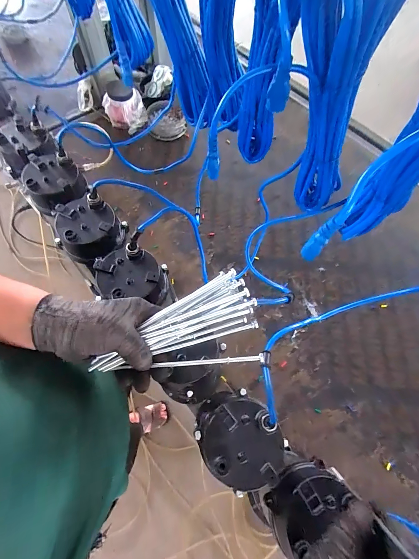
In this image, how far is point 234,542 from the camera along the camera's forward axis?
1.12 metres

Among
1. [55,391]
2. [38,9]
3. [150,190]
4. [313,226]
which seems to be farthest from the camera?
[38,9]

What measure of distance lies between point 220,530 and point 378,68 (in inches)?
65.56

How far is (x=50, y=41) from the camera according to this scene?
116.8cm

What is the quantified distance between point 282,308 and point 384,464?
0.40 metres

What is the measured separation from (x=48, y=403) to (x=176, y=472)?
1190 mm

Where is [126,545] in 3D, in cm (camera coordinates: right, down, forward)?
(-33.6, 107.8, 110.8)

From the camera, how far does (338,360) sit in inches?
26.54

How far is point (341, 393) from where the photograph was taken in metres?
0.65

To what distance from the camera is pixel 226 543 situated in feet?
3.55

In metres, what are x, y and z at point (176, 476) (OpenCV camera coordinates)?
(-0.145, 0.873, 1.210)

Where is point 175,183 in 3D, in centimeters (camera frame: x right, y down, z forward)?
(-10.9, -31.2, 88.8)

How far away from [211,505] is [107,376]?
1124mm

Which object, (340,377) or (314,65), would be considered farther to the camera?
(340,377)

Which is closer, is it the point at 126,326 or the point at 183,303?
the point at 126,326

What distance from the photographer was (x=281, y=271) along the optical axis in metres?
0.77

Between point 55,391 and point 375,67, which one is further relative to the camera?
point 375,67

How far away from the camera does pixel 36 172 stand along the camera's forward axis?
1.826 ft

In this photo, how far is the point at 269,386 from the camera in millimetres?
359

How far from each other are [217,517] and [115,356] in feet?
3.97

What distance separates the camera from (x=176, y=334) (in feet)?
1.08

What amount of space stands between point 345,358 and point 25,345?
668mm

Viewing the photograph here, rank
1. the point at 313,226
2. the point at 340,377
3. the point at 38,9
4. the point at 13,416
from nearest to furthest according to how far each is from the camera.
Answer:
the point at 13,416, the point at 340,377, the point at 313,226, the point at 38,9
